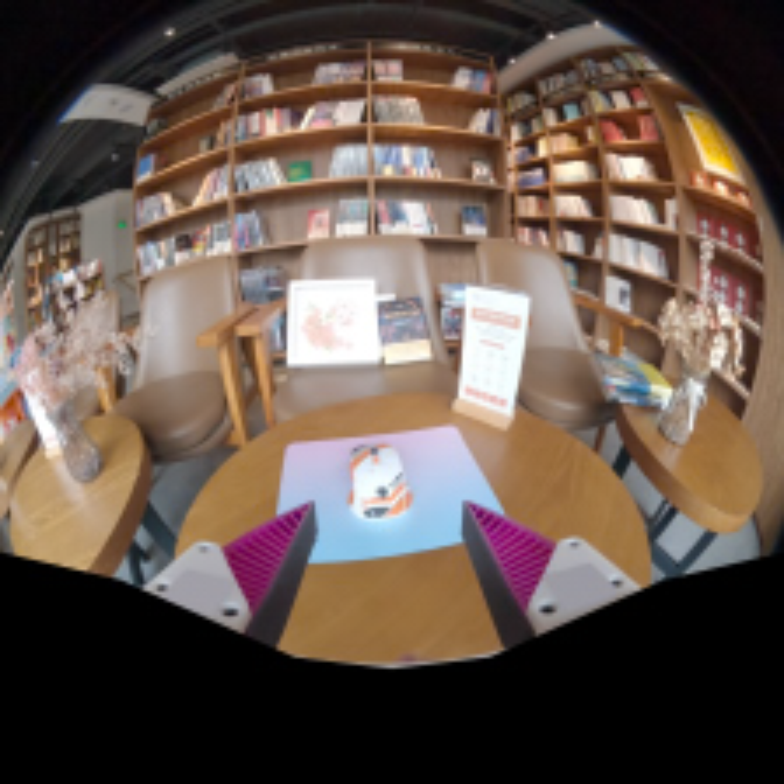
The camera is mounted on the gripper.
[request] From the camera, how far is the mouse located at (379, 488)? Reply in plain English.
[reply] From the lens, the mouse located at (379, 488) is about 0.317 metres away.
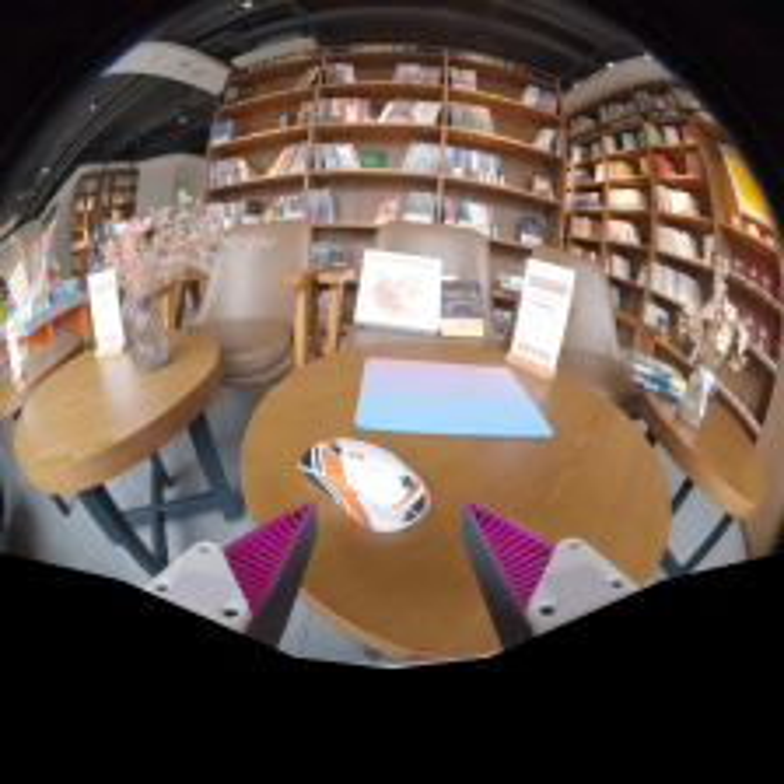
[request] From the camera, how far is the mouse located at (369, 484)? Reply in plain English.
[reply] From the lens, the mouse located at (369, 484) is about 0.247 metres away.
